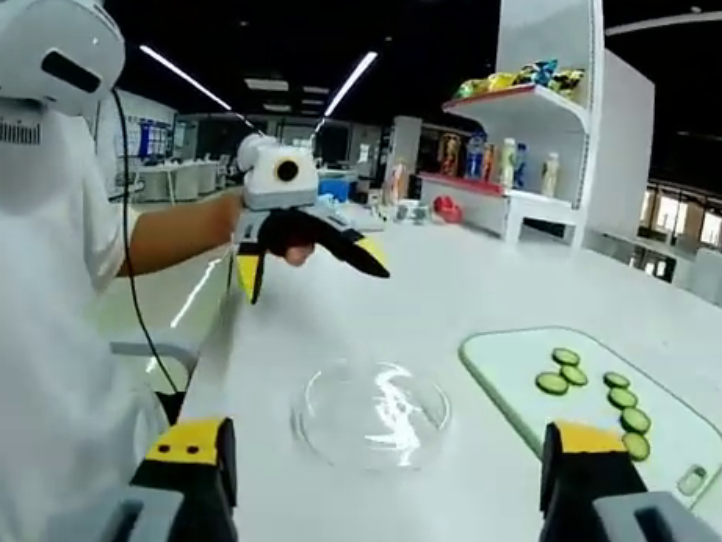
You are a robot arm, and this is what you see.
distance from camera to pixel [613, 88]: 1.9 metres
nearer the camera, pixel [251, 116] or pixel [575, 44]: Pixel [575, 44]
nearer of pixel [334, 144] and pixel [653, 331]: Pixel [653, 331]
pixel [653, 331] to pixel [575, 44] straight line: 1.2 metres
